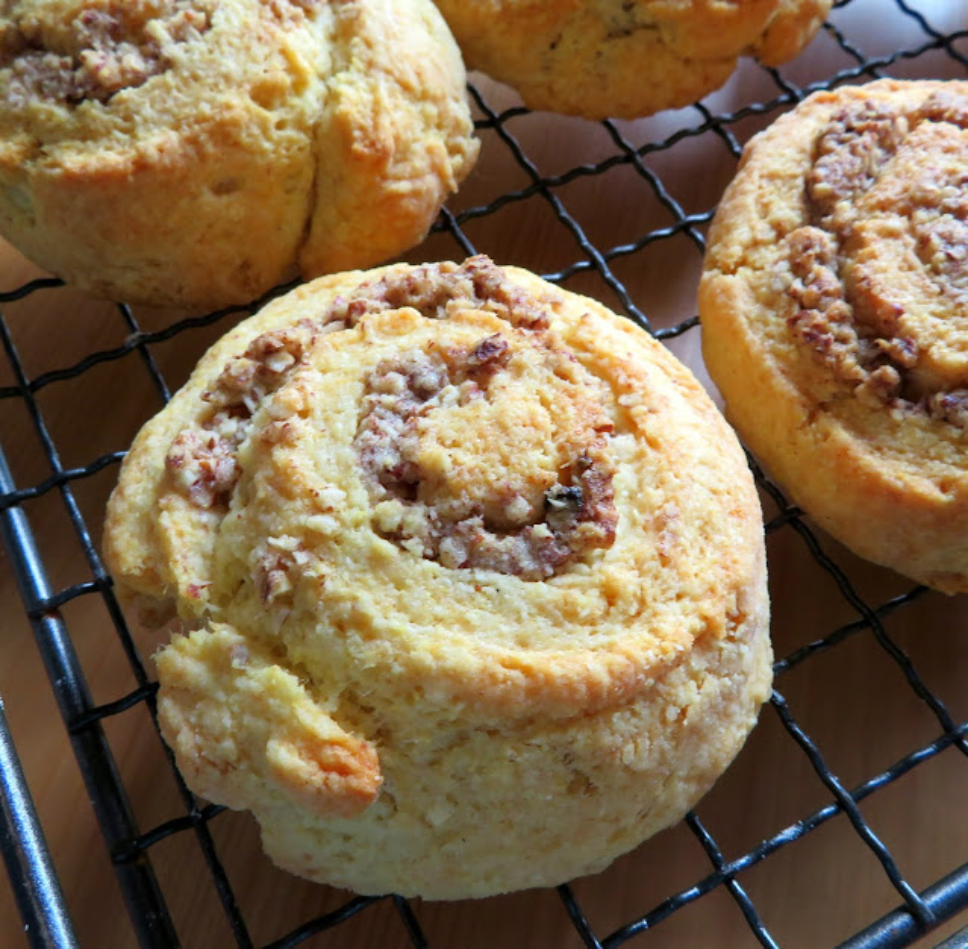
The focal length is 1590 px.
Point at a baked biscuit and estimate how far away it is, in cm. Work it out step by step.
Location: (446, 581)
Edges: (173, 399), (727, 763)
Apparent size = sqrt((727 - 173)**2 + (763 - 399)**2) = 663 px
True size ~ 7.4 cm
Depth = focal length * true size / apparent size = 1590 * 7.4 / 663 = 17.7 cm
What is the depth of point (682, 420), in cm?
19.0
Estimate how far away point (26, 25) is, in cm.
21.4
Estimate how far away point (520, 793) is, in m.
0.17
